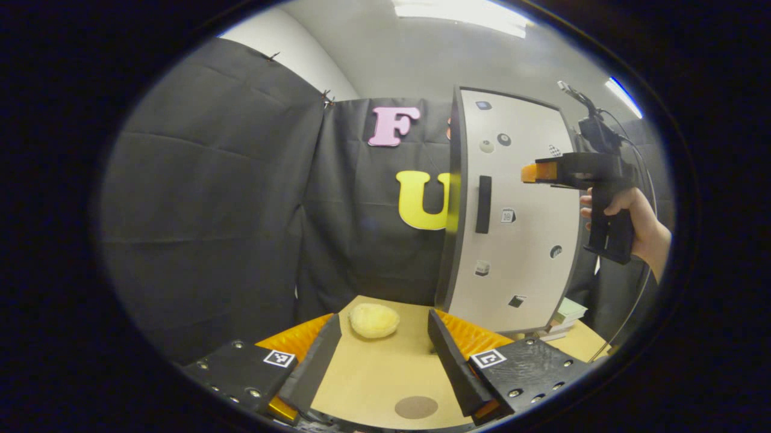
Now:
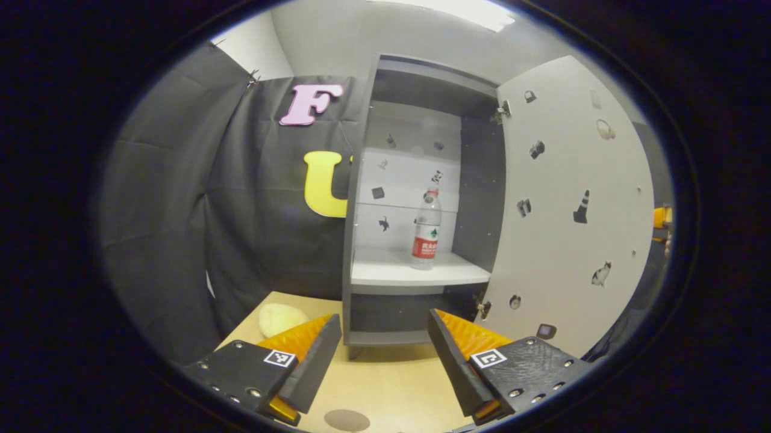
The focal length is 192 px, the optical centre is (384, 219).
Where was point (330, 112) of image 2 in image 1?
[413, 134]
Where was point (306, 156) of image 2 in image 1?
[398, 175]
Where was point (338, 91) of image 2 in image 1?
[416, 114]
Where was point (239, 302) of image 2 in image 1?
[321, 304]
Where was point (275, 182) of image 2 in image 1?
[372, 197]
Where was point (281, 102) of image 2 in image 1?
[365, 123]
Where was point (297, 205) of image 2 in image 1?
[393, 219]
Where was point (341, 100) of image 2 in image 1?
[420, 123]
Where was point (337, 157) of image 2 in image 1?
[426, 177]
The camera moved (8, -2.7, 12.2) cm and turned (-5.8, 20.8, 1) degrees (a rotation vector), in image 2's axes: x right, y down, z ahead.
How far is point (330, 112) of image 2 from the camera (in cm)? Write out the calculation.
Match in image 1: (413, 134)
Lens distortion: too large to triangulate
Depth ≈ 83.5 cm
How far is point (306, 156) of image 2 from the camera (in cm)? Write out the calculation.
Match in image 1: (398, 175)
Lens distortion: too large to triangulate
Depth ≈ 75.3 cm
